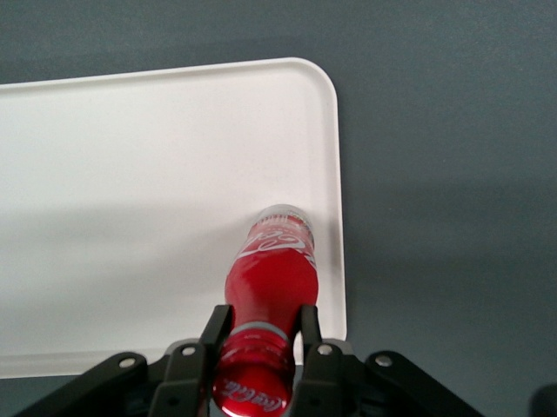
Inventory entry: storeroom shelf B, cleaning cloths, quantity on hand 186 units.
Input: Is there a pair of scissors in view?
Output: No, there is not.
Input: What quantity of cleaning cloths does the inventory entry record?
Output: The inventory entry records 186 units of cleaning cloths.
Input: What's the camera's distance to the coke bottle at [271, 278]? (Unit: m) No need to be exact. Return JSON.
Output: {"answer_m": 0.16}
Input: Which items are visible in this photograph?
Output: The photograph shows a bottle, a tray, a grey surface and the black jaws of a gripper.
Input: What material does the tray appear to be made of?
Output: The tray appears to be made of plastic.
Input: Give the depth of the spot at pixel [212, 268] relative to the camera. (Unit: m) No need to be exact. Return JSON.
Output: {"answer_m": 0.29}
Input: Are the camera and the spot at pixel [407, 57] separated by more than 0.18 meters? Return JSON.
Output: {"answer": true}
